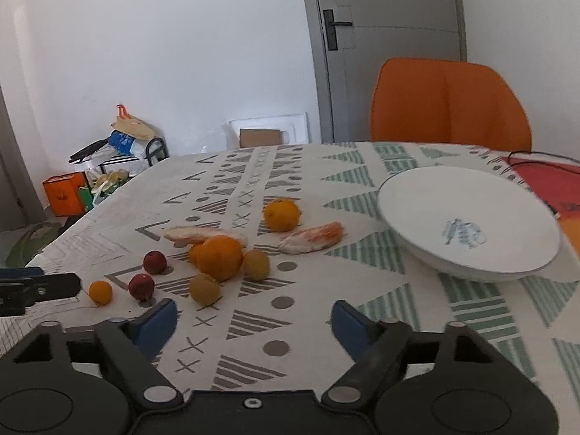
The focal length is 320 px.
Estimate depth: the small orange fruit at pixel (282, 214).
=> Roughly 329 millimetres.
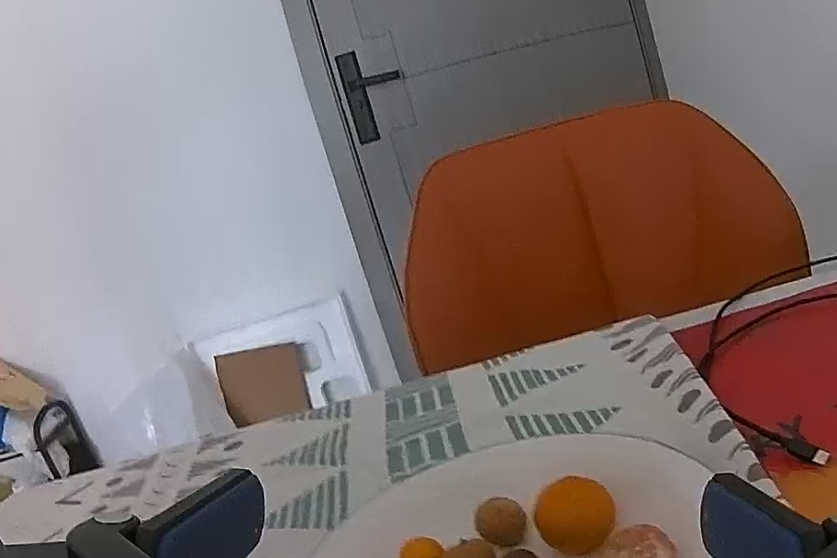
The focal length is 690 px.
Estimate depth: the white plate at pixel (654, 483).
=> Roughly 311 millimetres.
